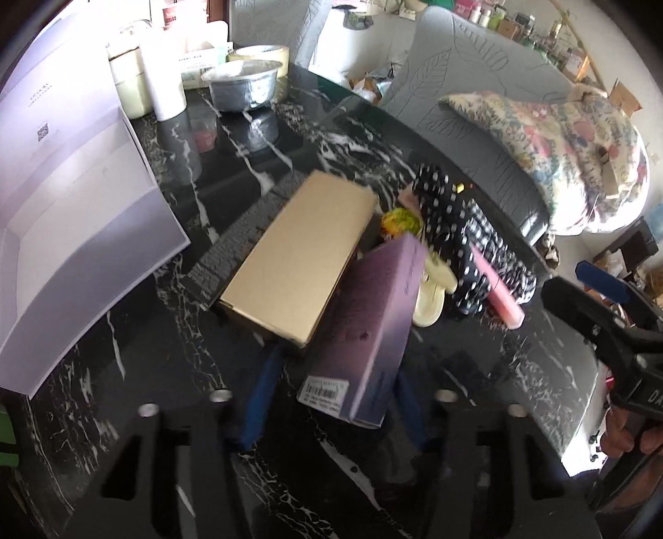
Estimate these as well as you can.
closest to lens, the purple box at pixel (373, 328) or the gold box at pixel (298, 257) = The purple box
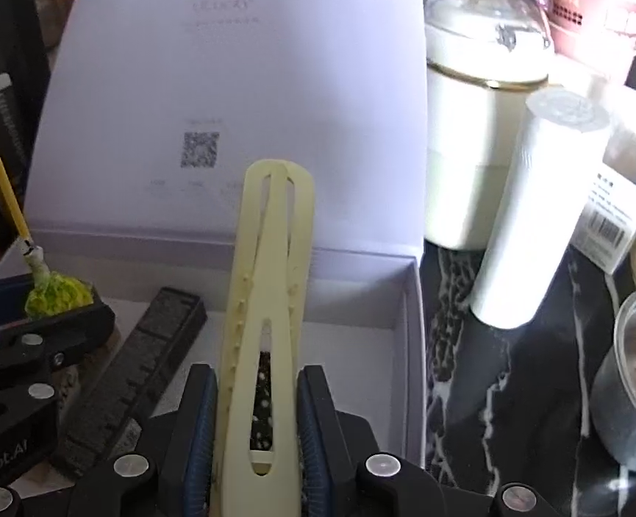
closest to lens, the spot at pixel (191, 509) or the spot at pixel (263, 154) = The spot at pixel (191, 509)
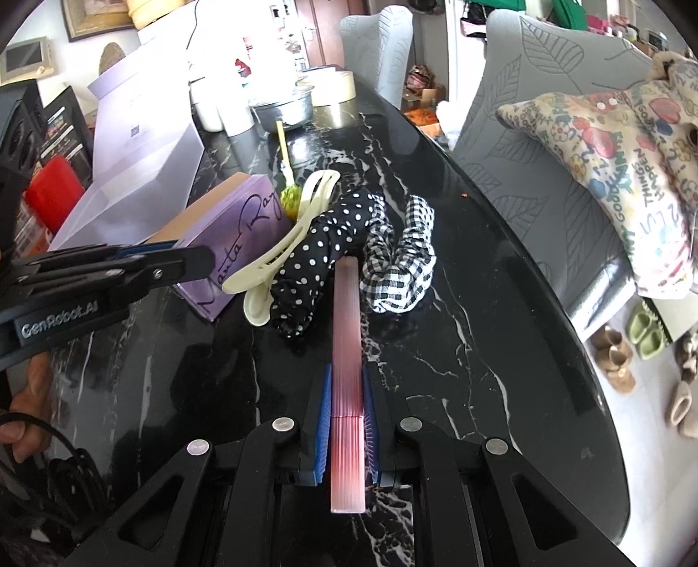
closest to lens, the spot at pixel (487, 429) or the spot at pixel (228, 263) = The spot at pixel (487, 429)
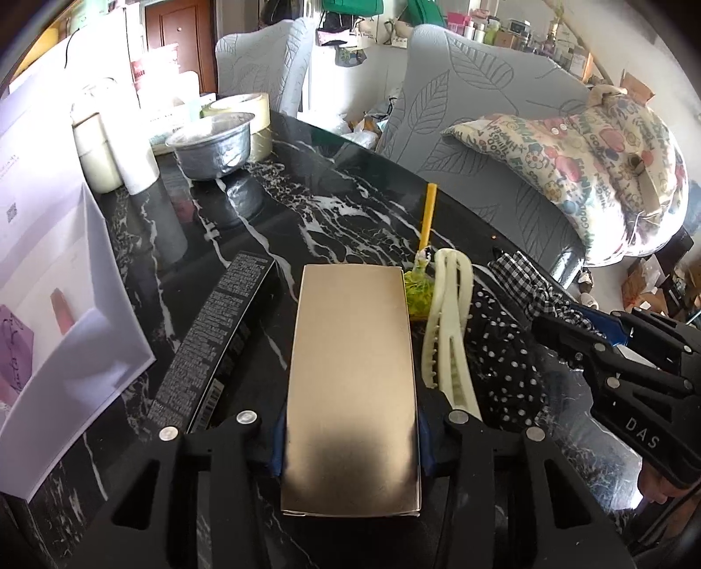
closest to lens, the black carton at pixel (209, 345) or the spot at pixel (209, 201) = The black carton at pixel (209, 345)
